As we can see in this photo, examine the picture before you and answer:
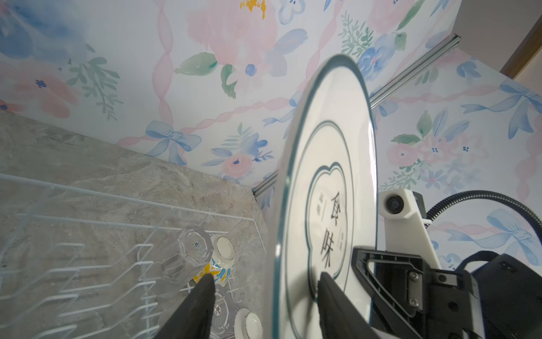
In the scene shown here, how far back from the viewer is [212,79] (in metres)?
0.441

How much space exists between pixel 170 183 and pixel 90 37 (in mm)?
304

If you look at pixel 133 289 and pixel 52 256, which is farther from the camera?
pixel 133 289

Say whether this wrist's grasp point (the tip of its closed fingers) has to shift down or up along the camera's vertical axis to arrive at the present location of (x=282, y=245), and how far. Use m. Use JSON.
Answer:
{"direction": "up", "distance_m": 0.031}

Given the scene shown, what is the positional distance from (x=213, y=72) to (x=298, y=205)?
1.441 feet

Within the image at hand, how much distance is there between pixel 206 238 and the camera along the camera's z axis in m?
0.340

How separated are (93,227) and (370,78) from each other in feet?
2.846

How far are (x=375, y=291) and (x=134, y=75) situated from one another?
483 mm

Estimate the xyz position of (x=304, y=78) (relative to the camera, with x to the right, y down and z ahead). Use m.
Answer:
(0.113, -0.264, 0.561)

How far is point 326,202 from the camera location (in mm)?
108

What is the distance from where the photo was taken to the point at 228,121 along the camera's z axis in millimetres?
554

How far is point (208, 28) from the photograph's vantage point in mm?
361

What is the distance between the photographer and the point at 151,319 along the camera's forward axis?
30.3 centimetres

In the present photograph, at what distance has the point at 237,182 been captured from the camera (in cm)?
84.1

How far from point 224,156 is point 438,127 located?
0.752 meters

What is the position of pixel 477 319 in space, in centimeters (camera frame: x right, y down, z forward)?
(17.1, 10.9, 15.3)

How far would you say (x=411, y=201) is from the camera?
0.214 metres

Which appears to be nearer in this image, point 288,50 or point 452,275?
point 452,275

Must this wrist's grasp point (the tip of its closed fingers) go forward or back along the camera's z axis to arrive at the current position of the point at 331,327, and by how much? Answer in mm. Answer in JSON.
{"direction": "back", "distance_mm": 18}

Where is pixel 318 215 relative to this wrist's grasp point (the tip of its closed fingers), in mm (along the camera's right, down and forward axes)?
(27, -31, 3)

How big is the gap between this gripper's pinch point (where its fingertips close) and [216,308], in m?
0.243

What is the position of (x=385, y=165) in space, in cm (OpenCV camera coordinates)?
(44.9, -2.9, 71.5)

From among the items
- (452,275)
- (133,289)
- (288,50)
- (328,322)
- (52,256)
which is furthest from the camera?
(288,50)

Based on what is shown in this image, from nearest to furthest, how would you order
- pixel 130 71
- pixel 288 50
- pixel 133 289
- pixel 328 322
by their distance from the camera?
1. pixel 328 322
2. pixel 133 289
3. pixel 130 71
4. pixel 288 50

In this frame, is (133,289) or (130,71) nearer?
(133,289)

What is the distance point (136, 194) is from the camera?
0.407 meters

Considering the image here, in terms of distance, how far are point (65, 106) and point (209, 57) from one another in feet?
0.918
